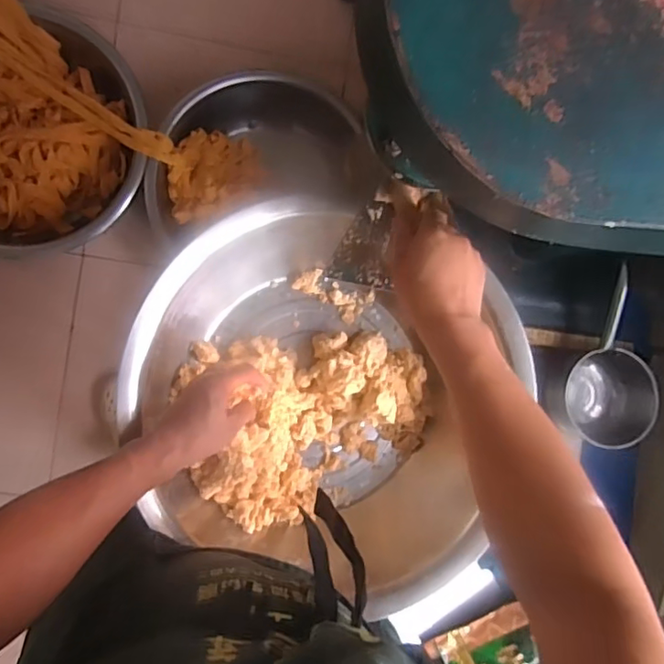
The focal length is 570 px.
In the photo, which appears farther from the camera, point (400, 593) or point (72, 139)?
point (72, 139)

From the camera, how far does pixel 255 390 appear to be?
615mm

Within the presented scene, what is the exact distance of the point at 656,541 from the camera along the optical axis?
1.045m

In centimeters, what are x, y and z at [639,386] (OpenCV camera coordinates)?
(53.0, 9.3, 103.5)

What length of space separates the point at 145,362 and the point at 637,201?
1.527 feet

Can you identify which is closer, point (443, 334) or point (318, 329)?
point (443, 334)

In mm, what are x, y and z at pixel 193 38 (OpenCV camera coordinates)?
(-376, -791, 1487)

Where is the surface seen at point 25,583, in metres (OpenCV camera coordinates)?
(-0.219, 0.179, 0.395)

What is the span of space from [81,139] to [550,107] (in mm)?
1197

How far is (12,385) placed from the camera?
1.317m

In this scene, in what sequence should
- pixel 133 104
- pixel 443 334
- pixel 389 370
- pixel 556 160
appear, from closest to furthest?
pixel 556 160 < pixel 443 334 < pixel 389 370 < pixel 133 104

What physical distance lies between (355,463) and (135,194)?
82.1cm

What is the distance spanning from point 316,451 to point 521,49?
54.5 cm

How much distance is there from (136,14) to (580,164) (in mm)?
1421

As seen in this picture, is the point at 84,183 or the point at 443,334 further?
the point at 84,183

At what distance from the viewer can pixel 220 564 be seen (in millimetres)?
481

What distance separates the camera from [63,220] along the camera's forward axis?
1288mm

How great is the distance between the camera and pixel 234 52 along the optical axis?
1546 mm

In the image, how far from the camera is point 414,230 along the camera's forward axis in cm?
54.6

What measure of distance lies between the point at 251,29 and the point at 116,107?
0.502 m

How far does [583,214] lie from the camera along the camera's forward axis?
0.354 m

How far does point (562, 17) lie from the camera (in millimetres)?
340

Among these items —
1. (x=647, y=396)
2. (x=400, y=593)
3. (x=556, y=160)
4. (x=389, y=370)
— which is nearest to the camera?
(x=556, y=160)
